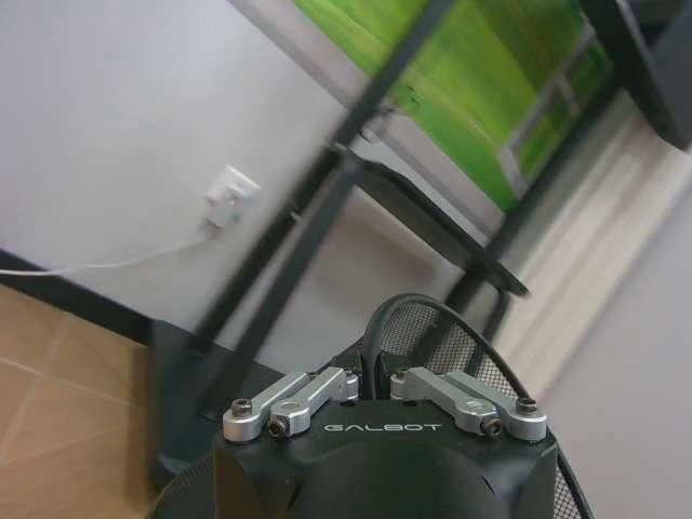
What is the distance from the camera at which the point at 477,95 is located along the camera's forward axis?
1.07 metres

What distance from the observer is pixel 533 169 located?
3.956ft

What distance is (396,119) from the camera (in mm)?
1003

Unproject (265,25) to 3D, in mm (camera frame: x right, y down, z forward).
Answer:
(-164, -478, 839)

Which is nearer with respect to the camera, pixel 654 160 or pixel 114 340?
pixel 114 340

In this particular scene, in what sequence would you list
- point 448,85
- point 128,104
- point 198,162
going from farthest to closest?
point 448,85, point 198,162, point 128,104

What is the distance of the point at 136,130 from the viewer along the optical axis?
811mm

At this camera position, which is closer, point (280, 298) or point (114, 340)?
point (280, 298)

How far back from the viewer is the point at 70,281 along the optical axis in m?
0.84

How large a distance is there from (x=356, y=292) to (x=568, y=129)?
27.23 inches

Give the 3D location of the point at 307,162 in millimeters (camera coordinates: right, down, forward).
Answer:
(-91, -232, 957)

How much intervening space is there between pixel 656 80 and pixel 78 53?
3.923ft

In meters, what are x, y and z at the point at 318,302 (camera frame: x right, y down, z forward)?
(-0.075, 0.091, 1.076)

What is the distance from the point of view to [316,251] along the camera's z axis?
717 mm

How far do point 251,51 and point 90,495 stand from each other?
794 mm

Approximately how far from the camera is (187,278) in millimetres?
934

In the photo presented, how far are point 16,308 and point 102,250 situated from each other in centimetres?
17.4

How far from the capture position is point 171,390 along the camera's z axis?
0.68m

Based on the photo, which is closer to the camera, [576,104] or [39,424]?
[39,424]

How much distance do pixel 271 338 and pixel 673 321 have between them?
3.562 ft

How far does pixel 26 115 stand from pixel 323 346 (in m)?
0.79

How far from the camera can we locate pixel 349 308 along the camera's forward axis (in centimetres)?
111.8

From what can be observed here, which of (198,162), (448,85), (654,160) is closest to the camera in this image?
(198,162)
